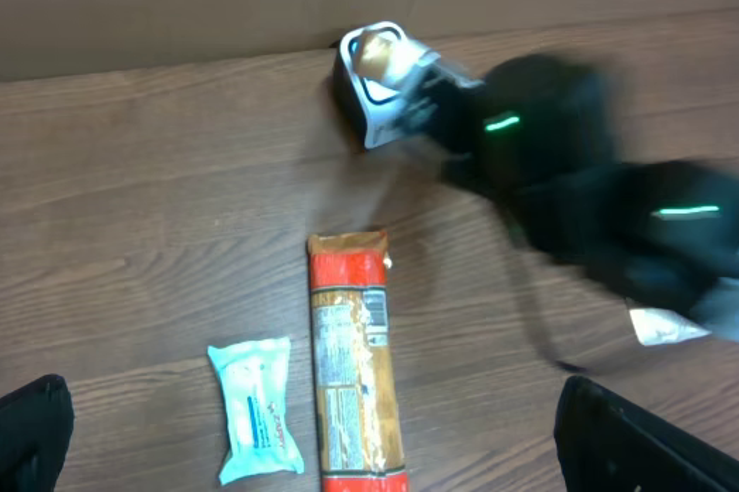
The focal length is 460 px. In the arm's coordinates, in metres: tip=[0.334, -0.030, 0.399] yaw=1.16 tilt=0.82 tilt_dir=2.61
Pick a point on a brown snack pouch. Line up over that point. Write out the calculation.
Brown snack pouch: at (363, 463)
Spot straight below the gripper: (254, 408)
Gap right in the picture ≈ 0.105 m
Gap up in the picture ≈ -0.048 m
Picture right, in the arm's axes = (cos(yaw), sin(yaw)) = (cos(1.16), sin(1.16)) = (0.399, 0.917)
Picture up, in the arm's axes = (-sin(yaw), cos(yaw)) = (-0.917, 0.399)
Move = gap right × picture right + gap up × picture up = 0.105 × (0.399, 0.917) + (-0.048) × (-0.917, 0.399) = (0.086, 0.077) m
Target = tip + move = (0.334, -0.030) + (0.086, 0.077) = (0.420, 0.047) m
Length of the move = √(0.086² + 0.077²) = 0.115 m
Lined up before the move (within 0.02 m)? 0.115 ≥ 0.02, so no
